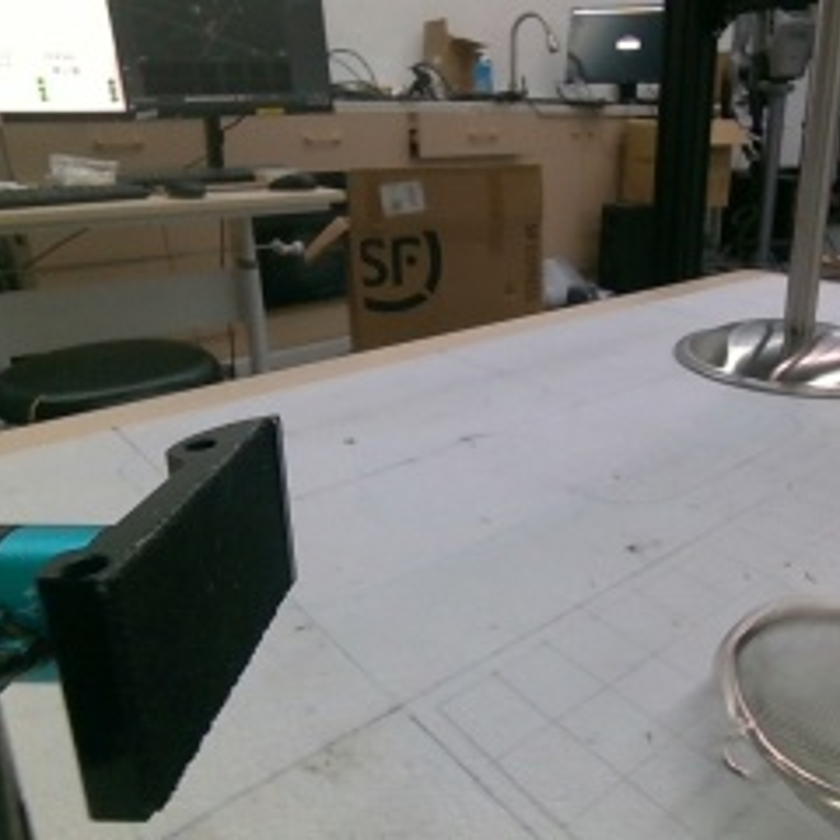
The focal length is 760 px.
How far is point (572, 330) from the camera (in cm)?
54.5
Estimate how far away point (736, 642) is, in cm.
21.7
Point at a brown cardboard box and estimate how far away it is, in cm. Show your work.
Position in the image: (442, 218)
Edges: (353, 259), (542, 254)
Apparent size = √((542 − 353)² + (259 − 254)²) = 189 px
True size ≈ 49.6 cm
Depth = focal length × true size ÷ apparent size = 760 × 49.6 ÷ 189 = 199.4 cm
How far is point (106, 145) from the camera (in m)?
1.902
